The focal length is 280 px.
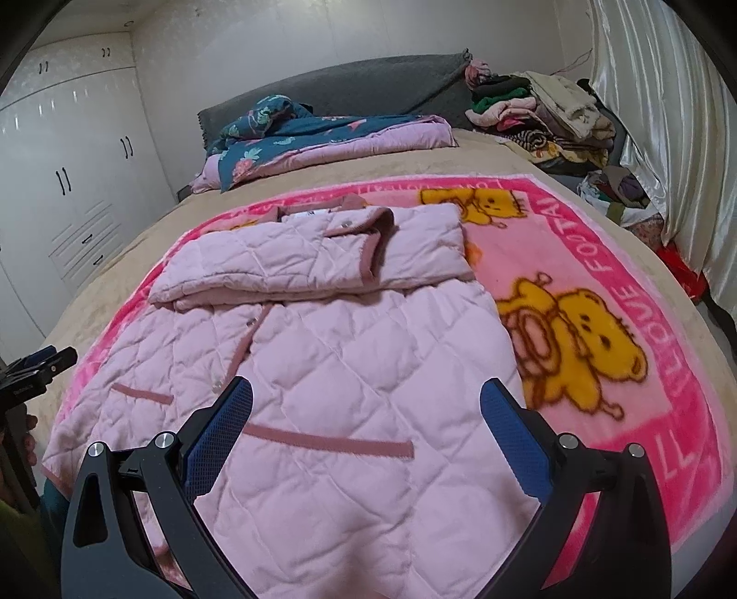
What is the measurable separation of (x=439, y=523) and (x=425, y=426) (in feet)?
0.246

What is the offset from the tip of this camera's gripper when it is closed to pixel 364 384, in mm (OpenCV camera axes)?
(-3, 32, 103)

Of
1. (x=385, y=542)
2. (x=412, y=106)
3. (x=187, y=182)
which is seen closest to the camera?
(x=385, y=542)

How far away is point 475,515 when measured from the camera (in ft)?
0.443

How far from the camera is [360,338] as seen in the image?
27.4cm

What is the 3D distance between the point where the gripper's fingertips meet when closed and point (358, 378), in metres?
0.113

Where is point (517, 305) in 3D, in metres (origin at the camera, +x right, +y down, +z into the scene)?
(0.175, 0.003, 0.295)

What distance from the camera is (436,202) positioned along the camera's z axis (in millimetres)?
578

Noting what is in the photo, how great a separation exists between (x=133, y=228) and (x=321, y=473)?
2809 millimetres

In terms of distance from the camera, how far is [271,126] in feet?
4.374

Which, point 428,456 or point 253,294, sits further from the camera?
point 253,294

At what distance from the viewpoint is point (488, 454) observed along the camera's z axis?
165 millimetres

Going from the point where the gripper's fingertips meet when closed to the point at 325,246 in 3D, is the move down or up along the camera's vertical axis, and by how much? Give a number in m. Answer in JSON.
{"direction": "up", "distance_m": 0.108}

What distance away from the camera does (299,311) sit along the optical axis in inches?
12.96

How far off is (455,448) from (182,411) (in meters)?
0.259

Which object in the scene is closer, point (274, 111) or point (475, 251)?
point (475, 251)

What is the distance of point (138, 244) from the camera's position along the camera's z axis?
99.1 centimetres

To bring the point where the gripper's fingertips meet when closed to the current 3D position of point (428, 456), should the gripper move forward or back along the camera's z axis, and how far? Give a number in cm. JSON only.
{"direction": "forward", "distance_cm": 4.7}

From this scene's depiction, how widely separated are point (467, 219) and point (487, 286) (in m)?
0.220

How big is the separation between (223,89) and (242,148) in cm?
119.9

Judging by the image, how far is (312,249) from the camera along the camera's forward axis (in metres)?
0.353

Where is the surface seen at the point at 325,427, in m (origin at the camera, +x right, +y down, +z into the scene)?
(-0.032, 0.098, 0.206)

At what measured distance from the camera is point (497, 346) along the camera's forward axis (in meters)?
0.229

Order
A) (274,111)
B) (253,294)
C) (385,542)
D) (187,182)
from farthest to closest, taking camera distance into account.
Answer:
(187,182), (274,111), (253,294), (385,542)

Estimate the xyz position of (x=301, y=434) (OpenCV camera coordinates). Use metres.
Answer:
(-0.052, 0.105, 0.203)

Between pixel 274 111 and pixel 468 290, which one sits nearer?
pixel 468 290

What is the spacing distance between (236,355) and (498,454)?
269 millimetres
